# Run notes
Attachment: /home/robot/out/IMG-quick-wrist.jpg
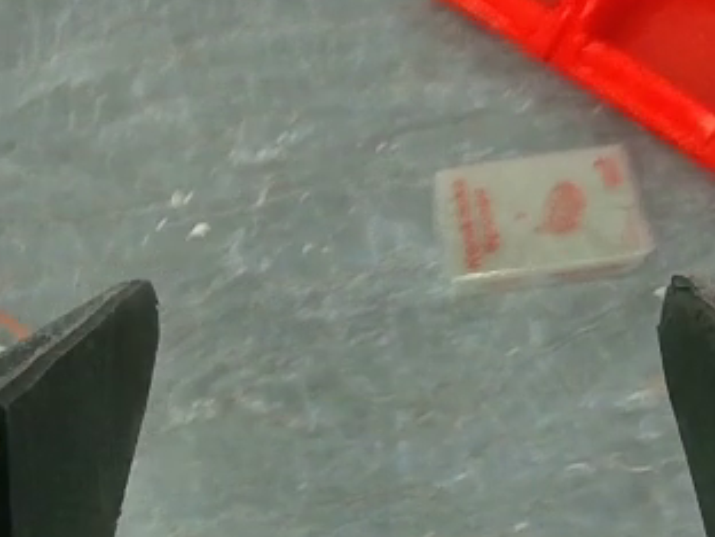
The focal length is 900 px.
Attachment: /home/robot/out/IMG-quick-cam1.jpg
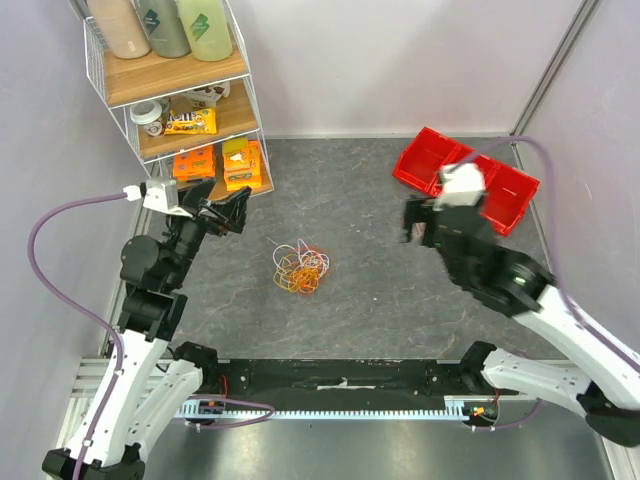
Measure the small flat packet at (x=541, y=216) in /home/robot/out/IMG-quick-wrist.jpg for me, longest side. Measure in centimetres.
11.3 centimeters
